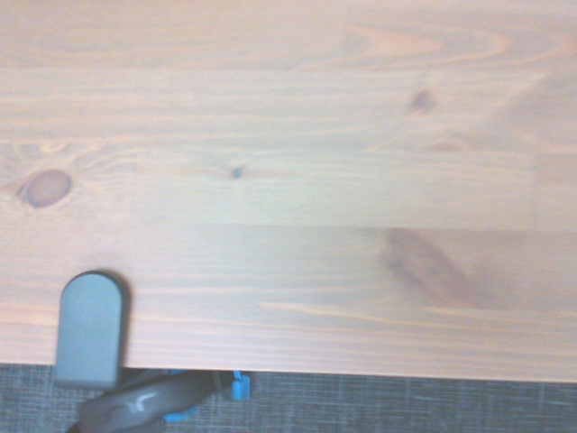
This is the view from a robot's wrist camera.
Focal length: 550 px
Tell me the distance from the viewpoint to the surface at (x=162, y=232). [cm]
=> 31.3 cm
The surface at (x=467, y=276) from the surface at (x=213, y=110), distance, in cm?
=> 17.1 cm
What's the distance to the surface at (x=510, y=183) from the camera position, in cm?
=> 30.4 cm
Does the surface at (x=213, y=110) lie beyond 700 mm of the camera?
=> No
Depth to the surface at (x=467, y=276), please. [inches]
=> 11.9 in
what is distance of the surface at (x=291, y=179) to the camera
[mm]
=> 309 mm
